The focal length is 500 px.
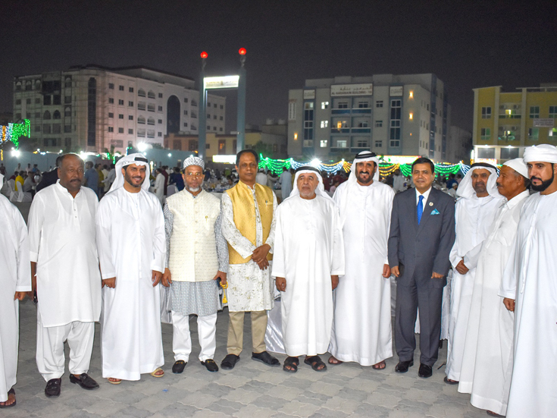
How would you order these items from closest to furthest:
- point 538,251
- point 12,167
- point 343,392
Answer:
point 538,251 < point 343,392 < point 12,167

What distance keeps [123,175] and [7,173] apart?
972 inches

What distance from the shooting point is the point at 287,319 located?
4237 millimetres

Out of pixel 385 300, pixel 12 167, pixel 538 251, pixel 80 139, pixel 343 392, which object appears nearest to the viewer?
pixel 538 251

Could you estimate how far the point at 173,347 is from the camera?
4156 millimetres

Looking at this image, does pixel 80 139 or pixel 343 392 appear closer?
pixel 343 392

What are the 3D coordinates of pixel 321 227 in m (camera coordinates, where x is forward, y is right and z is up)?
(4.22, 0.36, -0.16)

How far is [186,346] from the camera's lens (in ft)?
13.6

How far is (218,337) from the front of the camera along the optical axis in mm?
5049

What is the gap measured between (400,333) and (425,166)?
4.62 feet

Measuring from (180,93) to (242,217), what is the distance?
73395 millimetres

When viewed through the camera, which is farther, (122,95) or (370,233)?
(122,95)

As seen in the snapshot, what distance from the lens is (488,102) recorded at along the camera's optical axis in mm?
44208

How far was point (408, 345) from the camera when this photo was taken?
167 inches

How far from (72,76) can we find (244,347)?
6777cm

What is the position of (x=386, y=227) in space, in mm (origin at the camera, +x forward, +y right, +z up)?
(4427, 950, -160)

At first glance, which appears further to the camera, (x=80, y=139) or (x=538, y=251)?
(x=80, y=139)

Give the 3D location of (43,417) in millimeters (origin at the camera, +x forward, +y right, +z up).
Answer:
(3208, -1519, -1348)

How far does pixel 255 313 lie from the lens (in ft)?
14.1

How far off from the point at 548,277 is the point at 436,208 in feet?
3.84

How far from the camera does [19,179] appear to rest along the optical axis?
56.9 feet

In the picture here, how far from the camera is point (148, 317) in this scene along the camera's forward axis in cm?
389

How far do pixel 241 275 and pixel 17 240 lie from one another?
5.56 ft
